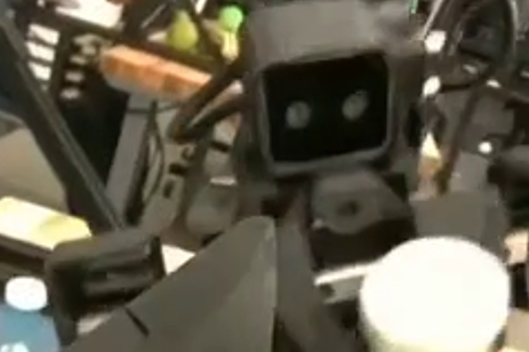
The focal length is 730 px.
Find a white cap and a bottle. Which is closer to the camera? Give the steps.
White cap: at (436, 284), depth: about 14.3 cm
Bottle: at (27, 339), depth: about 53.4 cm
Compare the depths: 14.3 < 53.4
Closer: white cap
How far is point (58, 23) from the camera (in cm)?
175.0
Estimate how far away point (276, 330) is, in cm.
19.7
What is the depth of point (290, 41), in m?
0.222
